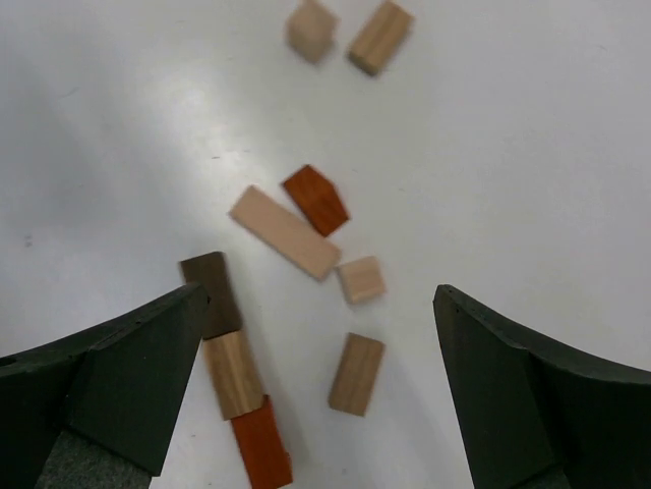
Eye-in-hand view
Tell me if the dark brown block seen at (206, 269) is up or down from the orange block seen at (268, 463) in this photo.
Up.

As the camera sees it, how much left or right, up or down, and forward or back does the orange block seen at (268, 463) need to travel to get to the short tan block seen at (229, 359)?
28 millimetres to the left, 76 millimetres up, 0 millimetres forward.

Fingers open to 70 millimetres. Is the short tan block seen at (229, 359) narrow enough for them? True or false?
True.

which way should the dark brown block seen at (206, 269) move sideways to be horizontally centered in the image? one word please.
Right.

